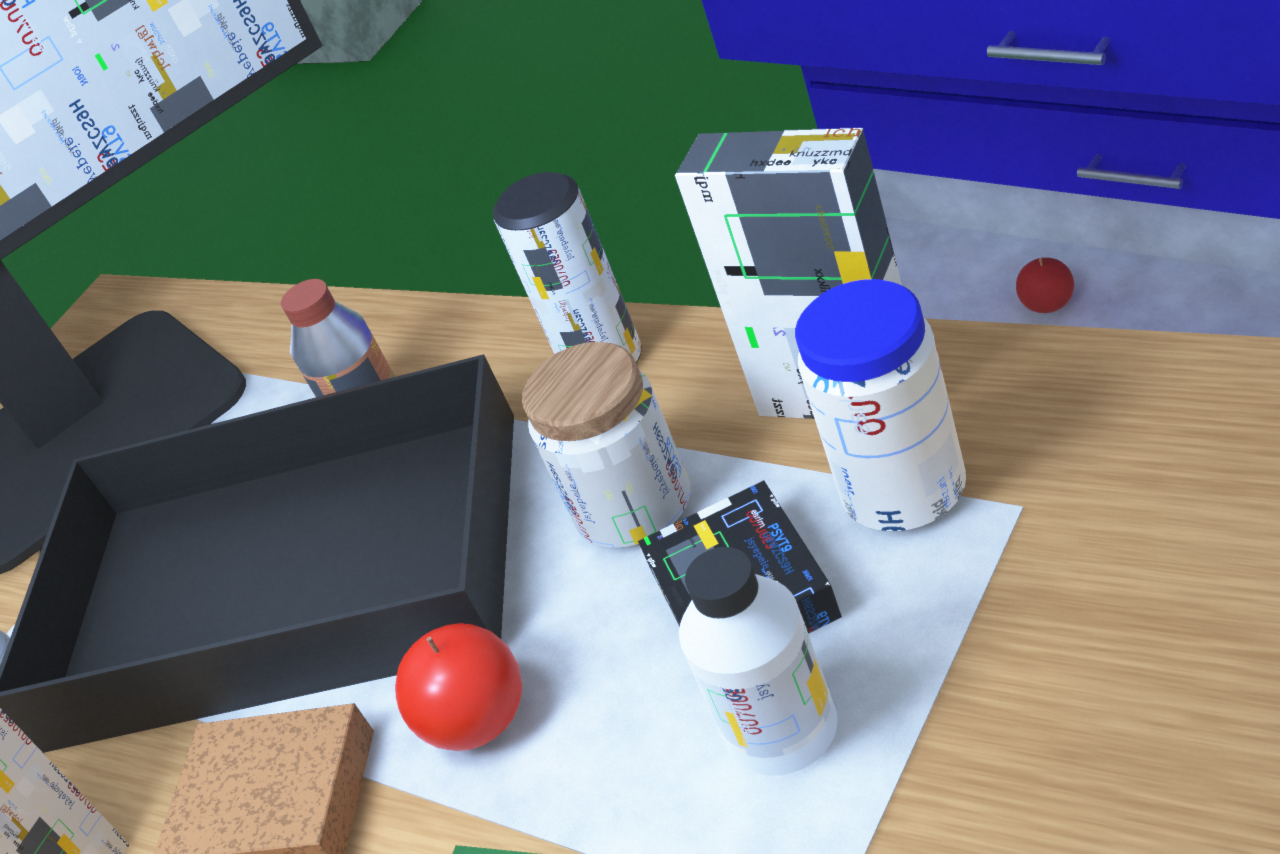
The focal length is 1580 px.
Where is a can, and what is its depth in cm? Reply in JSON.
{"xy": [563, 263], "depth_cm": 92.6}
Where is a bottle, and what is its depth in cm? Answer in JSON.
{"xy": [755, 665], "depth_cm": 69.1}
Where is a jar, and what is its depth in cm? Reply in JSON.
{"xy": [880, 404], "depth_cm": 76.2}
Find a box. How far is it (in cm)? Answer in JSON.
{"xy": [783, 240], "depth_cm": 82.0}
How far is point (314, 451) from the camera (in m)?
1.010
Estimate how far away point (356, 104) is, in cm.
310.7
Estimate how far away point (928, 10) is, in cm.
157.0
